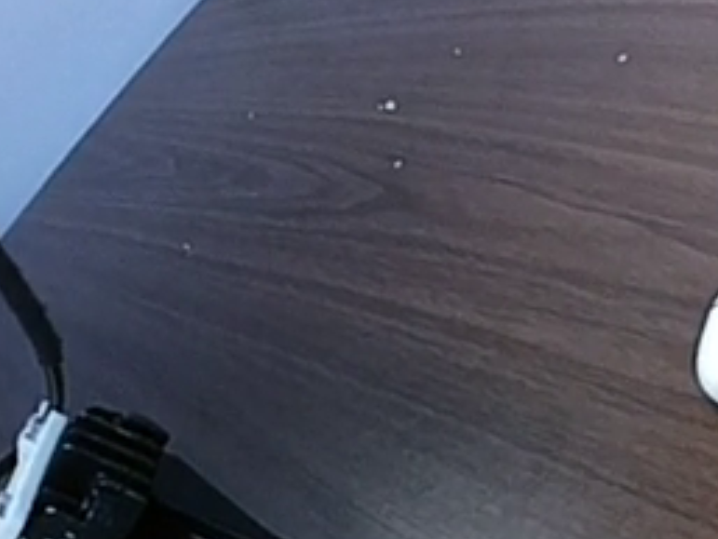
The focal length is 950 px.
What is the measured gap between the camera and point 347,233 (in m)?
0.460

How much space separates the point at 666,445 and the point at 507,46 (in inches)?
10.43

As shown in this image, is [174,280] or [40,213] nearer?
[174,280]

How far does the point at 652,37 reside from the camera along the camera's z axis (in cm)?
42.2

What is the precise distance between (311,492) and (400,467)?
1.60 inches

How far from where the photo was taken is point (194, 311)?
0.496 meters

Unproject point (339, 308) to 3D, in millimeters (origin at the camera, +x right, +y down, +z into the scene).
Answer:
(-9, 18, 426)

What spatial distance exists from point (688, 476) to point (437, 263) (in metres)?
0.162

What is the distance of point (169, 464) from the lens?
0.305 meters

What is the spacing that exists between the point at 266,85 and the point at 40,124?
286 millimetres

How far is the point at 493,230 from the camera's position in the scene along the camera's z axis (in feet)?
1.316

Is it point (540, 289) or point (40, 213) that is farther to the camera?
point (40, 213)

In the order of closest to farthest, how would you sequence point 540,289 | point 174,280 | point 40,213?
point 540,289 < point 174,280 < point 40,213

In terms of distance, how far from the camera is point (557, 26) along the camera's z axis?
47.4 cm

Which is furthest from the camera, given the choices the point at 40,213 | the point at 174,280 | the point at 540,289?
the point at 40,213

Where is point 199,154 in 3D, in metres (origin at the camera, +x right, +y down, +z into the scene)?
(-0.104, -0.076, 0.616)

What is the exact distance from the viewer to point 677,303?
32.0cm

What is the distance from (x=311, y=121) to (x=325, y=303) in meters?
0.157

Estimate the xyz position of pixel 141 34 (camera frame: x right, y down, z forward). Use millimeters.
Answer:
(-202, -221, 856)

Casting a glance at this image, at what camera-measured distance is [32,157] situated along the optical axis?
805 millimetres

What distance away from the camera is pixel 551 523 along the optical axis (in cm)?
29.2

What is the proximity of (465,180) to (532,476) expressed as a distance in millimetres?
166
